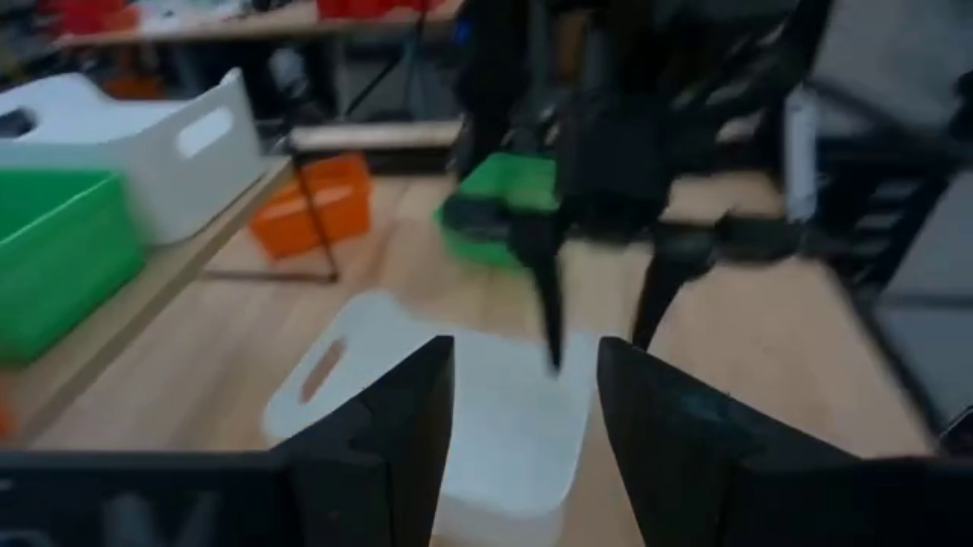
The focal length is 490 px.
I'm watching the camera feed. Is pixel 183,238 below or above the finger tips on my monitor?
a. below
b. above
b
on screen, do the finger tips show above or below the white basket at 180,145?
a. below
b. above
a
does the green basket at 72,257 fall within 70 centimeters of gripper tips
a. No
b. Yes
b
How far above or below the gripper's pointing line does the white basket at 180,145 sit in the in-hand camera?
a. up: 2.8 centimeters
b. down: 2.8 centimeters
a
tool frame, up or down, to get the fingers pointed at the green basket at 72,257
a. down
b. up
a
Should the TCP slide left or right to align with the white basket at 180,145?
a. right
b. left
b
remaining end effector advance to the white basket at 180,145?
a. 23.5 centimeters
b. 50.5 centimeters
a
